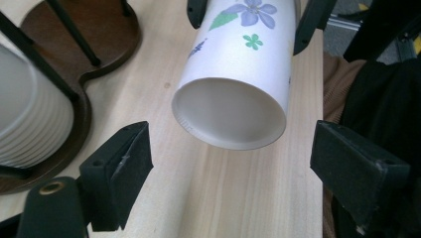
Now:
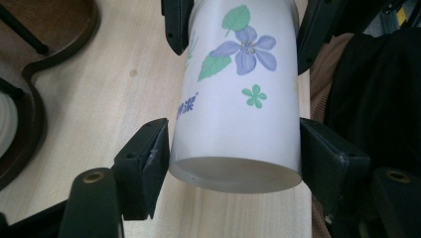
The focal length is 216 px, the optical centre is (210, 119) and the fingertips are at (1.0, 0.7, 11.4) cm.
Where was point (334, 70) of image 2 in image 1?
[346, 94]
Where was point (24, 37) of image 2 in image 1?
[84, 50]
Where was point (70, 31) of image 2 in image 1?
[118, 48]
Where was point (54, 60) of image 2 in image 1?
[103, 71]
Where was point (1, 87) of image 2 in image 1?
[65, 91]
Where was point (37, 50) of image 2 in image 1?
[92, 62]
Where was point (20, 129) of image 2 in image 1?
[74, 126]
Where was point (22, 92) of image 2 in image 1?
[77, 96]
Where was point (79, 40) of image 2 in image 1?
[125, 55]
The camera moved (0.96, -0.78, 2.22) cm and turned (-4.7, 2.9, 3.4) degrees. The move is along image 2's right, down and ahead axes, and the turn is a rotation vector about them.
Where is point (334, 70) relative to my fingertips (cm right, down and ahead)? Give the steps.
Match in image 1: (346, 94)
Lens distortion: small
Corrected for the turn = (346, 94) rotated by (4.7, -2.9, -3.4) degrees = (331, 69)
Shift in x = 331 − 334 = -3 px, too small to triangulate
Estimated depth ≈ 26.8 cm
Right of the camera = (x − centre x) × depth / focal length = (334 − 210) × 26.8 / 216 = 15.4 cm
Down from the camera = (y − centre y) × depth / focal length = (70 − 119) × 26.8 / 216 = -6.1 cm
From the fingertips = (right, down, depth) − fingertips = (15.4, -6.1, 26.8) − (1.0, 0.7, 11.4) = (14.4, -6.8, 15.4) cm
Would the fingertips close on that exact spot? no
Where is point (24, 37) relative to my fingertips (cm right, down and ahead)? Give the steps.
Match in image 1: (84, 50)
Lens distortion: small
Corrected for the turn = (84, 50) rotated by (4.7, -2.9, -3.4) degrees = (60, 36)
Shift in x = 60 − 24 = 36 px
Pixels from centre = 60 − 210 = -150 px
Depth = (focal length × move right − pixels from centre × move ahead) / shift = (216 × 0.96 − (-150) × 2.22) / 36 = (207.36 − (-333)) / 36 = 540.36 / 36 = 15.0 cm
Right of the camera ≈ -13.1 cm
Down from the camera ≈ -5.8 cm
From the fingertips = (right, down, depth) − fingertips = (-13.1, -5.8, 15.0) − (1.0, 0.7, 11.4) = (-14.1, -6.5, 3.6) cm
Would the fingertips close on that exact spot? no
